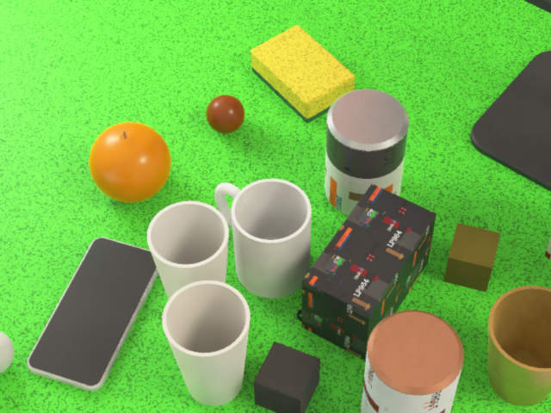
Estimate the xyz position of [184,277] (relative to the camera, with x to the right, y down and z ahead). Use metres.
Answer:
(-0.075, 0.058, 0.869)

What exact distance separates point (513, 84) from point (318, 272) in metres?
0.36

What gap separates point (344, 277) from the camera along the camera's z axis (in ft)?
2.91

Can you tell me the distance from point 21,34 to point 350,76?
1.234 feet

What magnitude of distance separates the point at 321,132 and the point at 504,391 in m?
0.34

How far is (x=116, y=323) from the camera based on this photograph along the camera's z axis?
945 mm

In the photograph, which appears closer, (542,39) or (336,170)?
(336,170)

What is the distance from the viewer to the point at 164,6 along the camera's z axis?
3.948 feet

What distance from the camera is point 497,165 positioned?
1.06 metres

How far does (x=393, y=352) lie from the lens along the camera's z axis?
80.8cm

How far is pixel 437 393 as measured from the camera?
31.32 inches

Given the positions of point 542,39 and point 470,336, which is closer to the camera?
point 470,336

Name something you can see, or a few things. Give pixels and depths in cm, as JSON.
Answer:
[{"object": "ball", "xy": [225, 114], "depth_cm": 105.7}, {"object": "mug", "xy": [269, 220], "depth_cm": 98.3}]

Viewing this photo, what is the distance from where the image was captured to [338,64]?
3.610ft

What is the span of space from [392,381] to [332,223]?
0.25 metres

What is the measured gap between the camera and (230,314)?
87.3cm

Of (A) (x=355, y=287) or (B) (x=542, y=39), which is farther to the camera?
(B) (x=542, y=39)

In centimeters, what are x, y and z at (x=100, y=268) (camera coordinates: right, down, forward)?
(-16.3, 5.7, 98.1)
